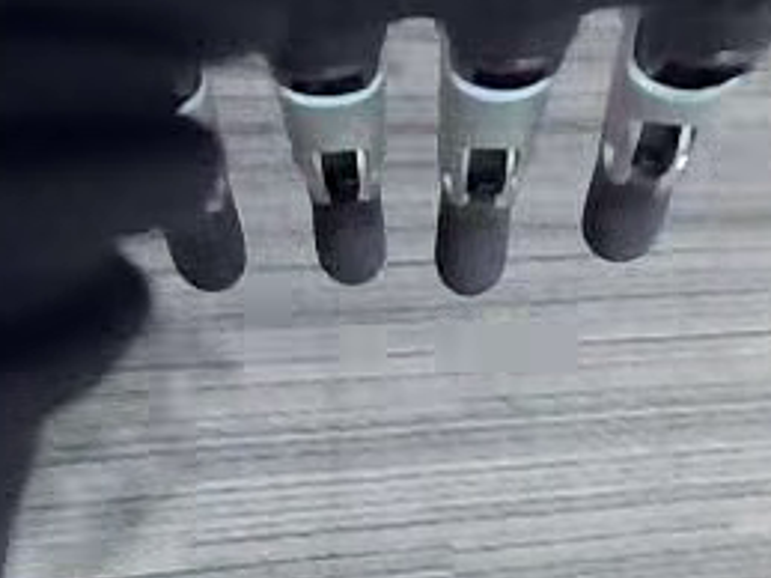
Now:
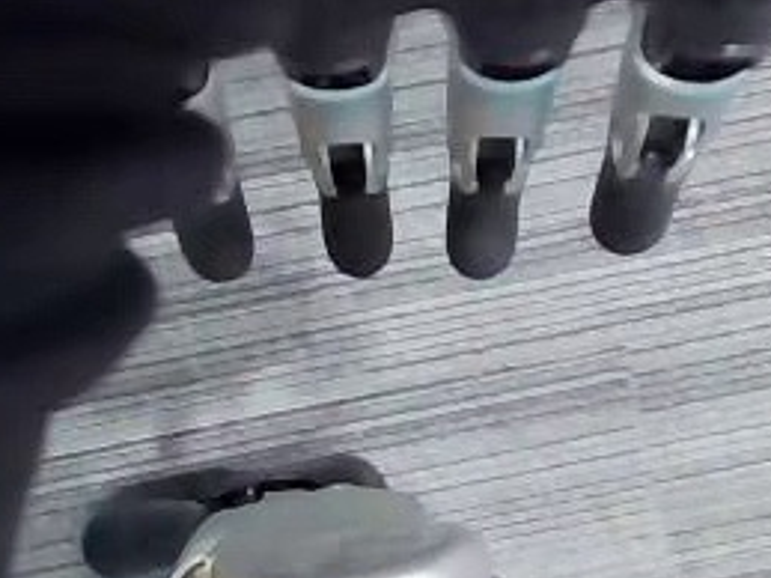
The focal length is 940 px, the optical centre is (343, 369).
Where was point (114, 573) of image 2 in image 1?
out of view
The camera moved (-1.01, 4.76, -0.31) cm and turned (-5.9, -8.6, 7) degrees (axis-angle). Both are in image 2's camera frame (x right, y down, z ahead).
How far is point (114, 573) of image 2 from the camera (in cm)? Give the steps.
Same point in image 1: out of view, so can't triangulate
Estimated depth ~ 55.4 cm
